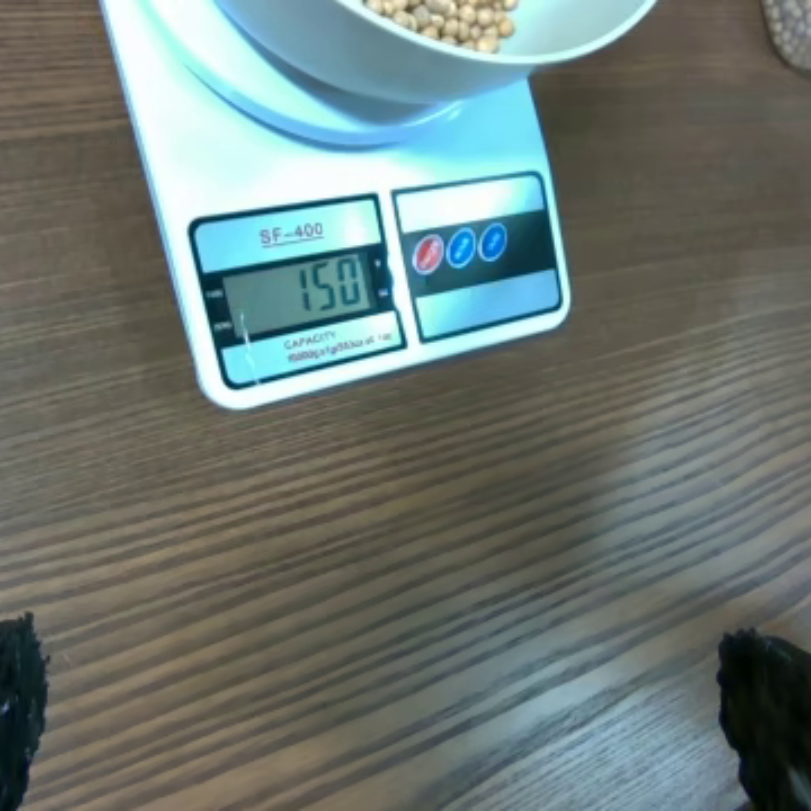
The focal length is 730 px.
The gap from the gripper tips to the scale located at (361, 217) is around 18.7 cm.
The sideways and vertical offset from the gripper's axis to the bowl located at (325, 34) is 1.9 cm to the left and 7.6 cm up.
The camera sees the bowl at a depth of 18.4 cm.
